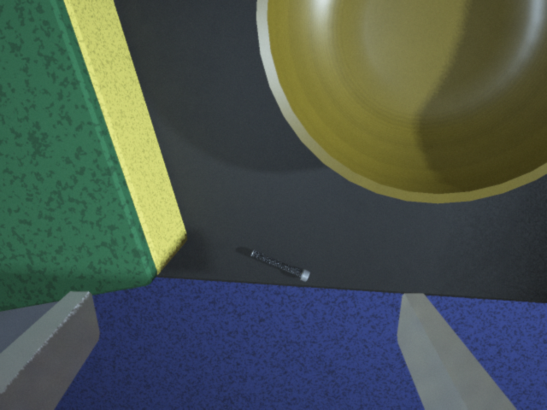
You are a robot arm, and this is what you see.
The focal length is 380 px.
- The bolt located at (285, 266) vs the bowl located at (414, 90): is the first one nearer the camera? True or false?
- False.
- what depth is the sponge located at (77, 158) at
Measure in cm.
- 11.1cm.
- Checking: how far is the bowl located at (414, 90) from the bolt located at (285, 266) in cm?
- 8.1cm.
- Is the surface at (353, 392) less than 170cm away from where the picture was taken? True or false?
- True.
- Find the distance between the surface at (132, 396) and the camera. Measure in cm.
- 98.8cm.
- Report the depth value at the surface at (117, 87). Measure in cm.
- 12.3cm.
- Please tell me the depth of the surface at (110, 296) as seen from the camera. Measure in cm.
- 90.7cm.
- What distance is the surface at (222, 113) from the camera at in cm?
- 14.1cm.
